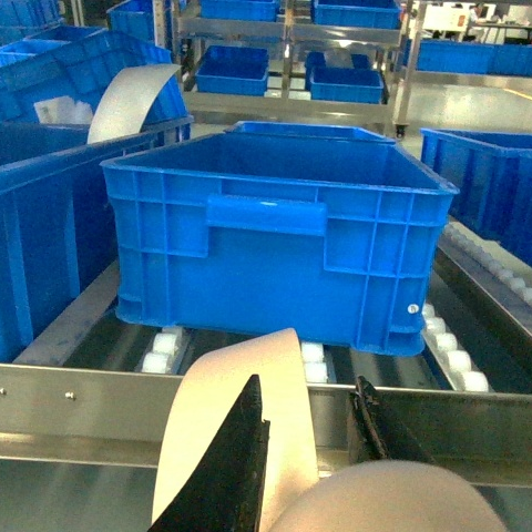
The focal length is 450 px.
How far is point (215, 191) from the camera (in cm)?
38.3
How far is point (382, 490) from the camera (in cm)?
6.2
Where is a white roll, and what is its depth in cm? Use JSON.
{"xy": [311, 351], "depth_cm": 43.0}
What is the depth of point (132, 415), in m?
0.374
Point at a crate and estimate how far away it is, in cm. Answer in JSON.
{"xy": [251, 237], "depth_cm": 39.9}
